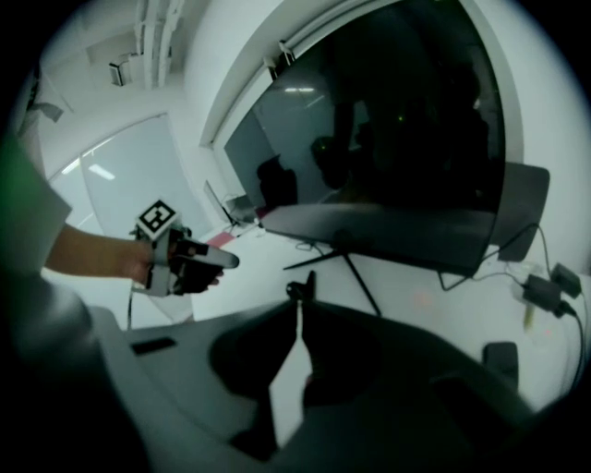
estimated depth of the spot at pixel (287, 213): 37.6 cm
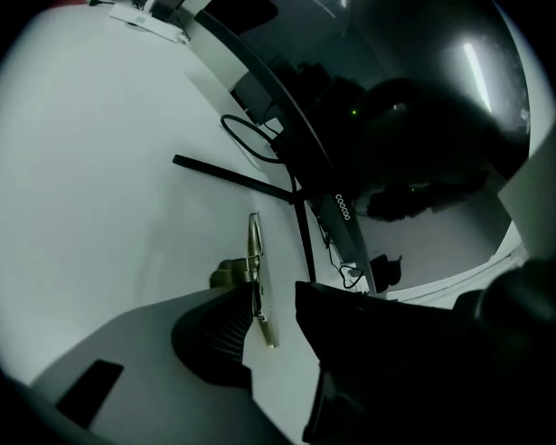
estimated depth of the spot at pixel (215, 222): 13.3 cm
